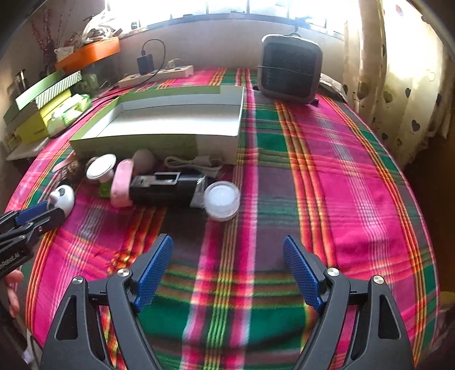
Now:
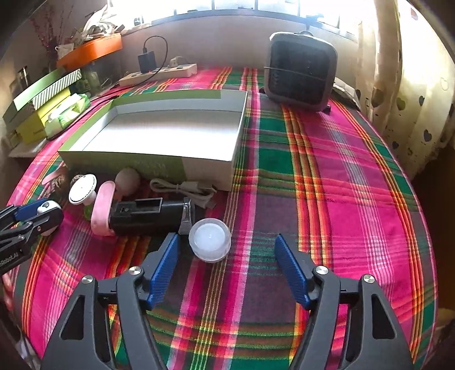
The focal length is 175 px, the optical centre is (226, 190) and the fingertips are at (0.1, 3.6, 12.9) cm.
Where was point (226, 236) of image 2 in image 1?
[235, 194]
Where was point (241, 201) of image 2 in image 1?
[245, 172]
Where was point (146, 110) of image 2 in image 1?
[150, 106]
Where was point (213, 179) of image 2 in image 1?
[222, 152]
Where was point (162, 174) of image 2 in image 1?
[175, 153]
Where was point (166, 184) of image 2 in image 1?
[180, 160]
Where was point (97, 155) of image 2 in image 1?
[113, 139]
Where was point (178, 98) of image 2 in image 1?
[180, 94]
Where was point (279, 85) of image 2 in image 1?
[272, 81]
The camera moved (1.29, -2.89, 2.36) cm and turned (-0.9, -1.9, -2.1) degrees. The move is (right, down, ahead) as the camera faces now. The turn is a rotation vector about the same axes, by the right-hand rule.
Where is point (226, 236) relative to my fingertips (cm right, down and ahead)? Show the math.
Match in image 1: (235, 194)
Lens distortion: small
Corrected for the turn = (235, 194) rotated by (0.9, 1.9, 2.1) degrees = (241, 192)
Shift in y = 192 − 236 = -44 px
Pixels from centre = 192 − 190 = 2 px
Depth = (focal length × move down − pixels from centre × move ahead) ÷ shift = (175 × (-2.89) − 2 × 2.36) ÷ (-44) = (-505.75 − 4.72) ÷ (-44) = -510.47 ÷ (-44) = 11.6 cm
Right of the camera = (x − centre x) × depth ÷ focal length = (226 − 226) × 11.6 ÷ 175 = 0.0 cm
Down from the camera = (y − centre y) × depth ÷ focal length = (236 − 190) × 11.6 ÷ 175 = 3.0 cm
From the fingertips = (right, down, depth) − fingertips = (0.0, 3.0, 11.6) − (0.1, 3.6, 12.9) = (-0.1, -0.6, -1.3) cm
If I closed now, would that point be between the fingertips? yes
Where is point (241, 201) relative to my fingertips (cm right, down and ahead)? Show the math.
Match in image 1: (245, 172)
Lens distortion: small
Corrected for the turn = (245, 172) rotated by (0.9, 1.9, 2.1) degrees = (252, 170)
Shift in y = 170 − 201 = -31 px
Pixels from centre = 170 − 190 = -20 px
Depth = (focal length × move down − pixels from centre × move ahead) ÷ shift = (175 × (-2.89) − (-20) × 2.36) ÷ (-31) = (-505.75 − (-47.2)) ÷ (-31) = -458.55 ÷ (-31) = 14.8 cm
Right of the camera = (x − centre x) × depth ÷ focal length = (241 − 226) × 14.8 ÷ 175 = 1.3 cm
Down from the camera = (y − centre y) × depth ÷ focal length = (201 − 190) × 14.8 ÷ 175 = 0.9 cm
From the fingertips = (right, down, depth) − fingertips = (1.3, 0.9, 14.8) − (0.1, 3.6, 12.9) = (1.2, -2.7, 1.9) cm
If I closed now, would that point be between the fingertips? no
